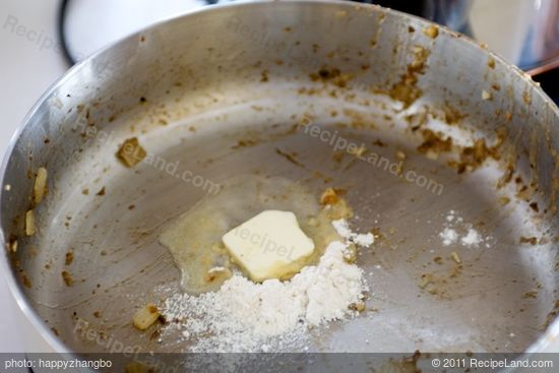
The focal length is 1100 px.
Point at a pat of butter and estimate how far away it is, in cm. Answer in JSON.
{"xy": [269, 245], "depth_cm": 50.9}
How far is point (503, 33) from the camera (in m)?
0.576
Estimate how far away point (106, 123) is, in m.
0.568
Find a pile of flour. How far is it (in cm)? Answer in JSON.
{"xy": [271, 306], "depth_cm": 49.0}
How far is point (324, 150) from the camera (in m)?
0.569
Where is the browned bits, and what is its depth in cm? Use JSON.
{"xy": [40, 185], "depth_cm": 52.7}
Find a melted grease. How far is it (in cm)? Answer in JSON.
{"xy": [235, 211], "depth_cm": 53.6}
